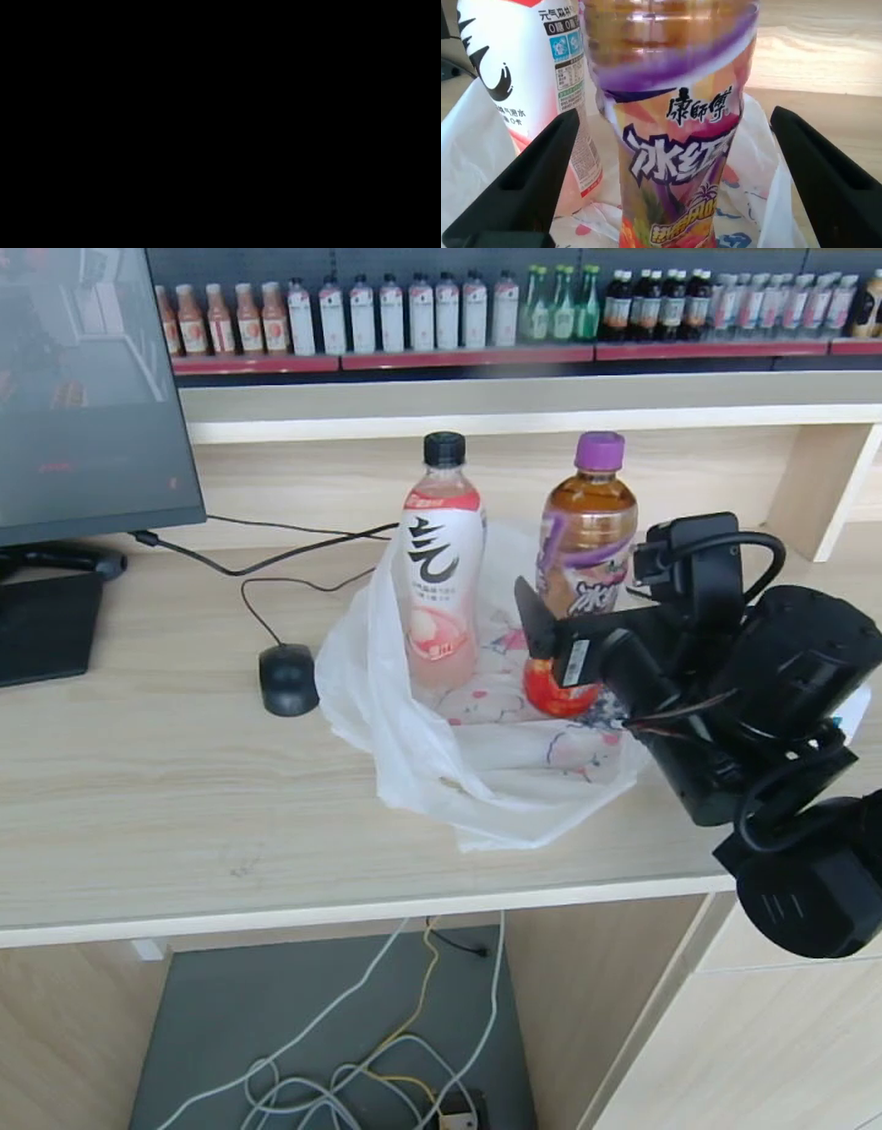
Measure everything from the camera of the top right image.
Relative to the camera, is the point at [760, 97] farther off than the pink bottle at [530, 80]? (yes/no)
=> yes
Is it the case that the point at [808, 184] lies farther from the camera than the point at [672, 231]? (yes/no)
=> no
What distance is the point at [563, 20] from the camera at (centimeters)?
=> approximately 14.7 cm
